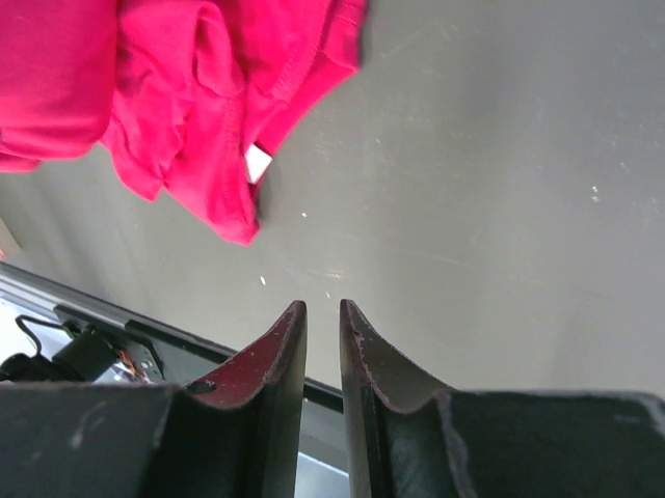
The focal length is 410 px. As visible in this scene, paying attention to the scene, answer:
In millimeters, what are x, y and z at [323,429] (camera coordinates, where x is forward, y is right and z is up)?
(443, -10, -193)

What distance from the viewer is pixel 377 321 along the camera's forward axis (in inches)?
12.25

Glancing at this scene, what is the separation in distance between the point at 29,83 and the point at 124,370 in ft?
1.690

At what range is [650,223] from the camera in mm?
187

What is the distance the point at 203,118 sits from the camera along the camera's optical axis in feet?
0.782

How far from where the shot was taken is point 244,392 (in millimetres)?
69

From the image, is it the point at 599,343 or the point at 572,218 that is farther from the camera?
the point at 599,343

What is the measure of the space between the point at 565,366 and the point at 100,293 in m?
0.514

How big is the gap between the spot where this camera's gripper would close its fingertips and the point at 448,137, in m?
0.116

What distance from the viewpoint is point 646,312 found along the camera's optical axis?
0.213 m

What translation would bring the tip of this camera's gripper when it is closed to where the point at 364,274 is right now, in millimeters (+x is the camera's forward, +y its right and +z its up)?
(140, 26, 5)

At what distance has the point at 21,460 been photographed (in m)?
0.030

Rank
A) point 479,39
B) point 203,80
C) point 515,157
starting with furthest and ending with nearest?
point 203,80, point 515,157, point 479,39

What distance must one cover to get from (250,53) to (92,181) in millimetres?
246

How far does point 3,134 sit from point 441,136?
225mm

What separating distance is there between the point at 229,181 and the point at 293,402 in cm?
19.8

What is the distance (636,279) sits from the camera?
0.205 metres

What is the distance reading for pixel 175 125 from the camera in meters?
0.250

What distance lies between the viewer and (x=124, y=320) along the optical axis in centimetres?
53.6

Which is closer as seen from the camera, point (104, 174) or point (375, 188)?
point (375, 188)

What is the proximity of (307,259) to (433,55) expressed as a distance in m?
0.168

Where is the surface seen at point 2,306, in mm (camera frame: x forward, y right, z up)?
(737, -604, -99)

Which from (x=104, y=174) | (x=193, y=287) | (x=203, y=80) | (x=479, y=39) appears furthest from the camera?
(x=193, y=287)

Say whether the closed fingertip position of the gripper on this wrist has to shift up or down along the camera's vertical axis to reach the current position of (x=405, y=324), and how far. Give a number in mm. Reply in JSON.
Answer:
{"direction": "down", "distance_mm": 33}

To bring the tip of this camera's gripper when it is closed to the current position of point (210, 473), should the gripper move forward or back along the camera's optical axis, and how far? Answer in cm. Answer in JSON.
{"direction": "back", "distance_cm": 11.1}

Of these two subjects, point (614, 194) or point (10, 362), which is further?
point (10, 362)

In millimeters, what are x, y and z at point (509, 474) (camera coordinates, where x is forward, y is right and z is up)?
(30, 13, -16)
